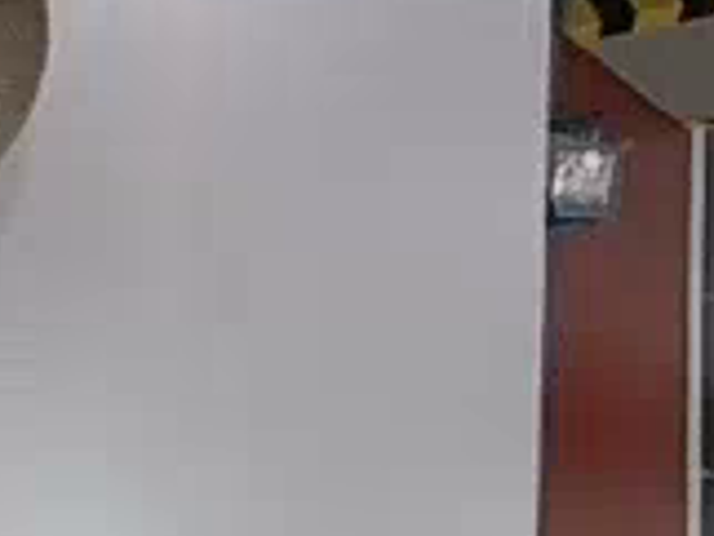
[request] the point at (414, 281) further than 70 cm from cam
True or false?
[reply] False
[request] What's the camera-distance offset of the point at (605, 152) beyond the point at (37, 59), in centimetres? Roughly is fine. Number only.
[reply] 184
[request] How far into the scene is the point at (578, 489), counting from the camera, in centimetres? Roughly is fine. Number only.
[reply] 228
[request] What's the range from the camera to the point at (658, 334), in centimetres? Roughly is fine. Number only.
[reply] 270
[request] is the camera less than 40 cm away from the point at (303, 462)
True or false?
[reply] True
